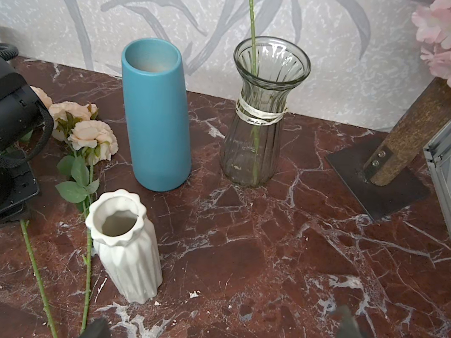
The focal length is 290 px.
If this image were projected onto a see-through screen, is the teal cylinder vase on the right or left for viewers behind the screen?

right

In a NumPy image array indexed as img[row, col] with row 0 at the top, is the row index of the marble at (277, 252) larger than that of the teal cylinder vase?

yes

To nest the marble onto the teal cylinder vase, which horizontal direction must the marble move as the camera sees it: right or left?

left

